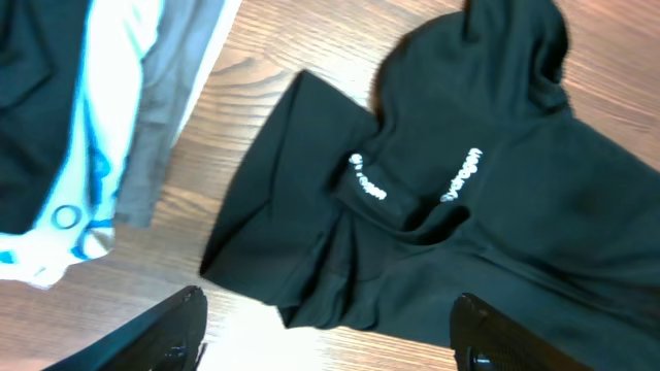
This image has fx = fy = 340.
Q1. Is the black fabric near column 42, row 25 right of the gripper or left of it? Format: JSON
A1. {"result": "left"}

